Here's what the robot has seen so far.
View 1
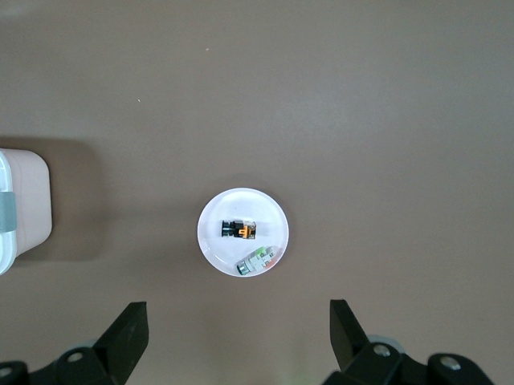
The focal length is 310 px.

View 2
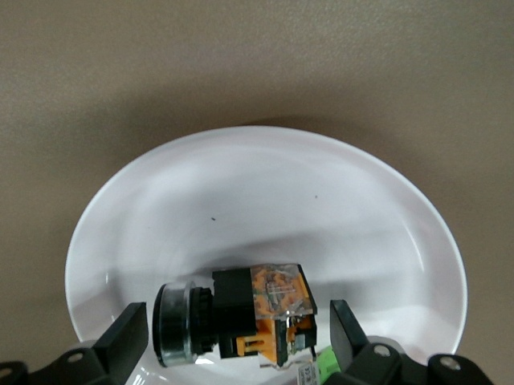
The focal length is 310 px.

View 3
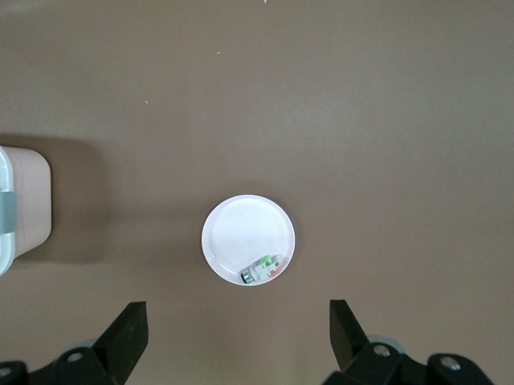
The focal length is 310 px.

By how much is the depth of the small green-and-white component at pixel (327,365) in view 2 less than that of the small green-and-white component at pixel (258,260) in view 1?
17.8 inches
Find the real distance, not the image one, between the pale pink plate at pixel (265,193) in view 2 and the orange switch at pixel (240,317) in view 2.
about 2.1 inches
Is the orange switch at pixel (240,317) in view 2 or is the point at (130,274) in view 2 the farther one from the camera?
the point at (130,274) in view 2
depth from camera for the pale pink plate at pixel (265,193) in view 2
about 5.5 inches
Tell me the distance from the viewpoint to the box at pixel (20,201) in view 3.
about 20.2 inches
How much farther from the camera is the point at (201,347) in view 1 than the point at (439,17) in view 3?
4.2 inches
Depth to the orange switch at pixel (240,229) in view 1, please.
about 24.6 inches
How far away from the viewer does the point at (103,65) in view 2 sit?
about 5.0 inches
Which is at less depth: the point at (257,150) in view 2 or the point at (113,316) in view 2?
the point at (257,150) in view 2
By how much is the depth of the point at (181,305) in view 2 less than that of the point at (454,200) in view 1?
19.4 inches
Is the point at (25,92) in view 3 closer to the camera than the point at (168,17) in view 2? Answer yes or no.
no
